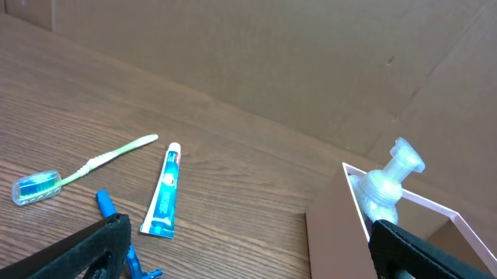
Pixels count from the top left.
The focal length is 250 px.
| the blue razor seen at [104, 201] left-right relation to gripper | left |
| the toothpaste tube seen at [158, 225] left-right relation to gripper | left |
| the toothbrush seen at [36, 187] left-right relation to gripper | left |
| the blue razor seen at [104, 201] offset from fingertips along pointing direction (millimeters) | 129 |
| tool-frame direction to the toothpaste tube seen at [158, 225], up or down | down |
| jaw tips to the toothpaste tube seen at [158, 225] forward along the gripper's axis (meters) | 0.123 |
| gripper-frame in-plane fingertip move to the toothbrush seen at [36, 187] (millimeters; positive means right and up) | (-199, -71) |
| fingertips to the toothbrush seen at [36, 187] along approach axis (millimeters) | 120 |
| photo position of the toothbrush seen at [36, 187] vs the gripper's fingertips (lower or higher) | higher |
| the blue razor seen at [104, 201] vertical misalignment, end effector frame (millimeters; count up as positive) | -95 |
